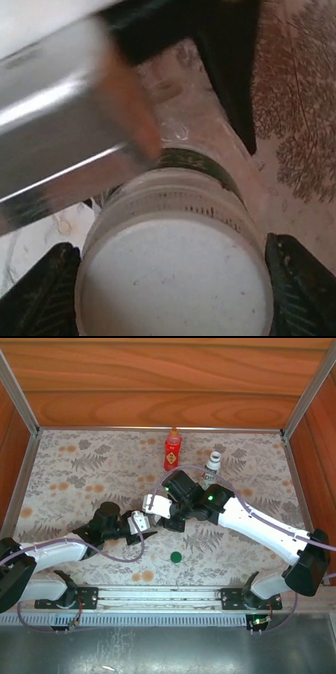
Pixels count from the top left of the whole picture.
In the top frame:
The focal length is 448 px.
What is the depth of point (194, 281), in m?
0.080
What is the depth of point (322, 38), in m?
0.308
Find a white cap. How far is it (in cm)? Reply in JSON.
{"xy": [172, 303], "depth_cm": 8.0}
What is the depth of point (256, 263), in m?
0.079
